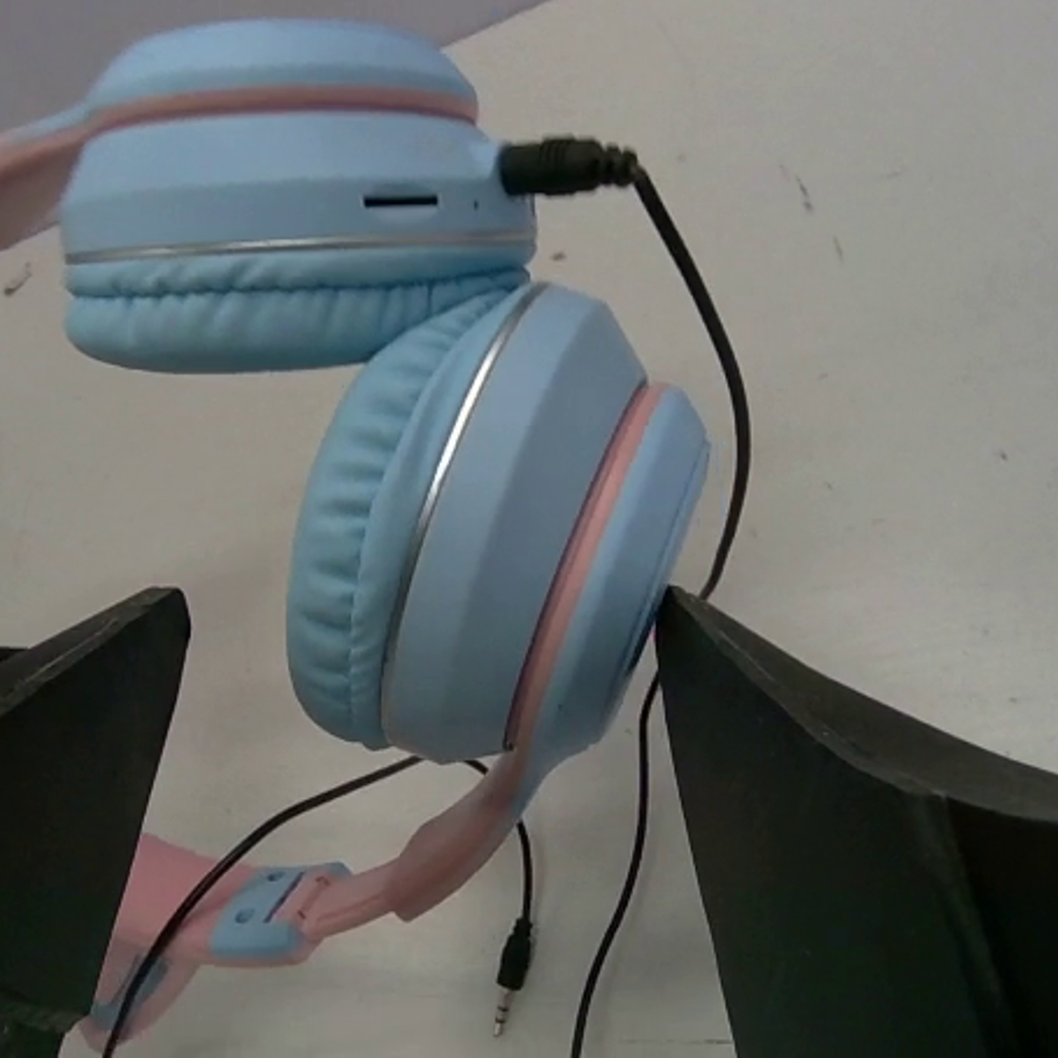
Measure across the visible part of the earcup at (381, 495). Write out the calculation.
Real size ~ 6.7 cm
Edges: (316, 718), (433, 319)
Size in pixels = sqrt((433 - 316)**2 + (718 - 319)**2) = 416 px
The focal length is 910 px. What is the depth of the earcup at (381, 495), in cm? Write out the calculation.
Depth = focal length * real size / size in pixels = 910 * 6.7 / 416 = 14.7 cm
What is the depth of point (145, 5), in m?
0.56
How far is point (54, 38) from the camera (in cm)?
58.2
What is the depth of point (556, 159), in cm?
14.7
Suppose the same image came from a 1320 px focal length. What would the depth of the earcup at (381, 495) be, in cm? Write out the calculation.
Depth = focal length * real size / size in pixels = 1320 * 6.7 / 416 = 21.3 cm
